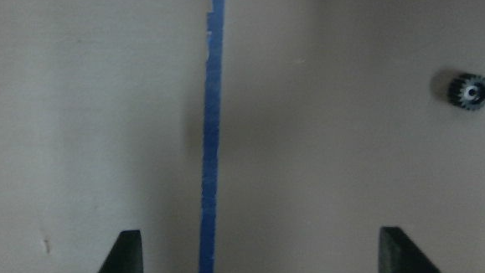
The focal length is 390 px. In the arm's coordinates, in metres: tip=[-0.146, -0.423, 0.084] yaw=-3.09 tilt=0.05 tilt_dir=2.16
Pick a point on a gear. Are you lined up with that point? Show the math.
Gear: pixel (468, 89)
Where the gripper would land: (244, 166)
Offset right in the image ≈ 0.138 m
Offset up in the image ≈ 0.046 m
Image right, in the arm's axes = (cos(yaw), sin(yaw)) = (cos(-3.09), sin(-3.09)) = (-0.999, -0.052)
Image up, in the arm's axes = (-sin(yaw), cos(yaw)) = (0.052, -0.999)
Move = offset right × image right + offset up × image up = 0.138 × (-0.999, -0.052) + 0.046 × (0.052, -0.999) = (-0.135, -0.053) m
New position = tip + move = (-0.146, -0.423) + (-0.135, -0.053) = (-0.281, -0.476) m
Distance to move = √((-0.135)² + (-0.053)²) = 0.145 m
Lined up (within 0.02 m)? 0.145 ≥ 0.02, so no
